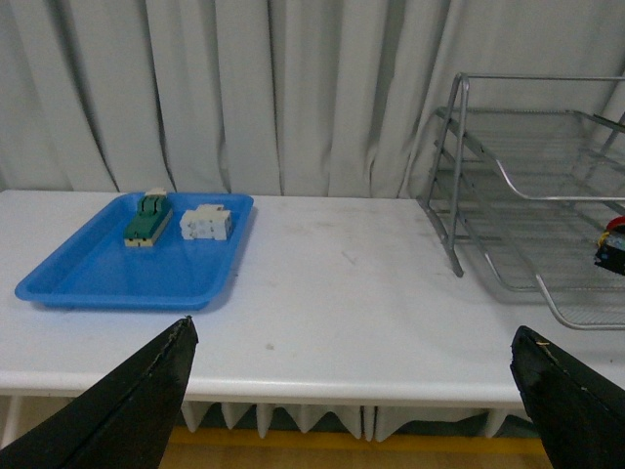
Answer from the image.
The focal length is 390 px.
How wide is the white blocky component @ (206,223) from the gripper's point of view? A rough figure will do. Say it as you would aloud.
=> Three inches.
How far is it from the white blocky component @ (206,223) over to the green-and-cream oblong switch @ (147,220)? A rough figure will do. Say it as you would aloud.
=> Four inches.
